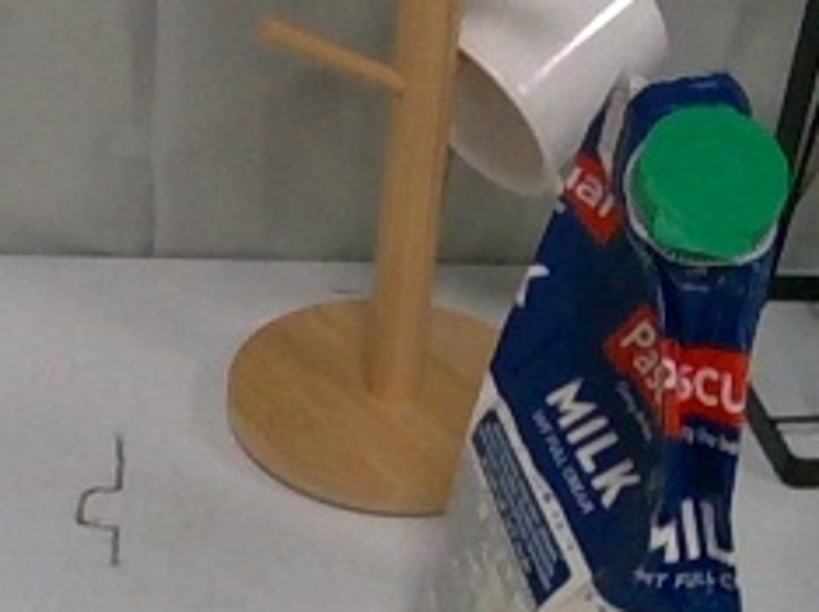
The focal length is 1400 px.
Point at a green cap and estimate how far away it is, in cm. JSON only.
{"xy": [708, 183], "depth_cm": 28.1}
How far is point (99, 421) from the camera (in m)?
0.54
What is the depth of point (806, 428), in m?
0.54
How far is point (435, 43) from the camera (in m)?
0.46
